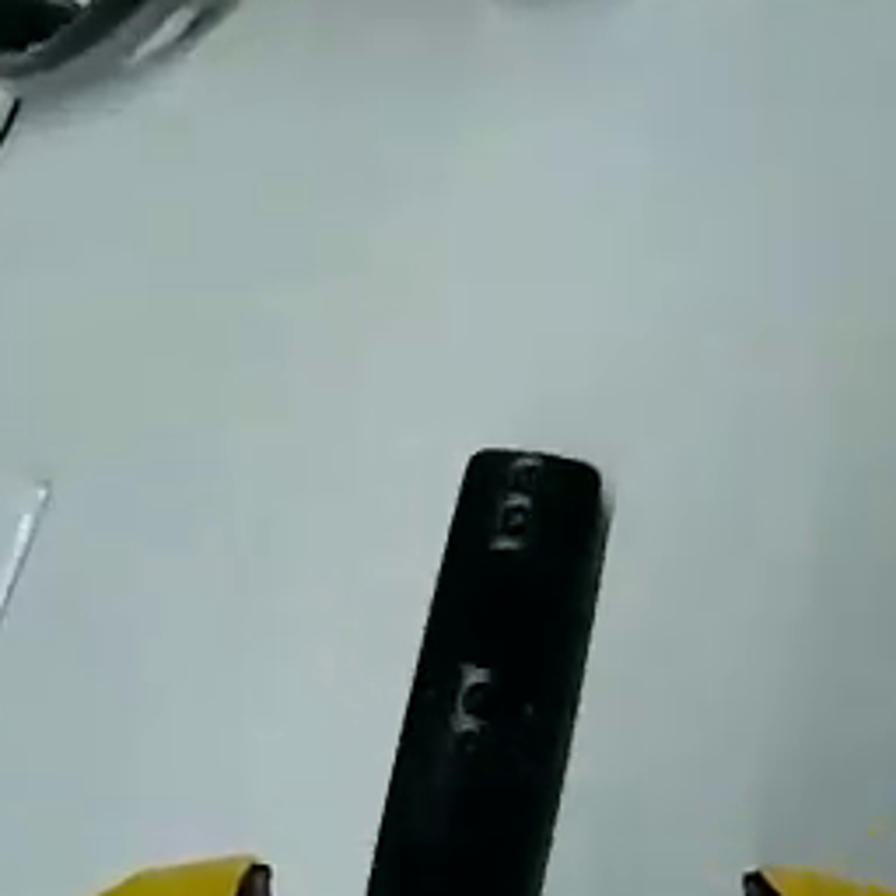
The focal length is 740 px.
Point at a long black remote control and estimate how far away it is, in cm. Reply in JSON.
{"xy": [456, 880], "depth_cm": 15.6}
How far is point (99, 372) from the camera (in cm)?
24.3
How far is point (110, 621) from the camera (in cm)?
20.3
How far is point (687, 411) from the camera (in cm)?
20.9
